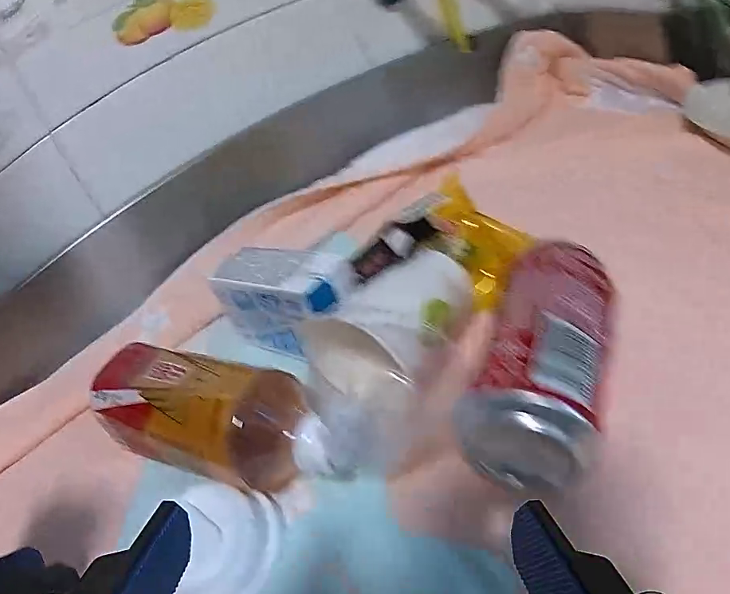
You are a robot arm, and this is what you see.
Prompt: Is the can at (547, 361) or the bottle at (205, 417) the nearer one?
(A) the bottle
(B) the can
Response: (B) the can

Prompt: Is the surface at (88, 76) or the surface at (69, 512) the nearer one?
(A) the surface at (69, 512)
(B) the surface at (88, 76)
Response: (A) the surface at (69, 512)

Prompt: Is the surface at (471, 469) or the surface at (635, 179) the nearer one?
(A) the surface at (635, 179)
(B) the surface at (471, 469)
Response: (B) the surface at (471, 469)

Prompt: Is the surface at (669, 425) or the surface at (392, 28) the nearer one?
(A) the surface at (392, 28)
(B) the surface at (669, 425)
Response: (B) the surface at (669, 425)

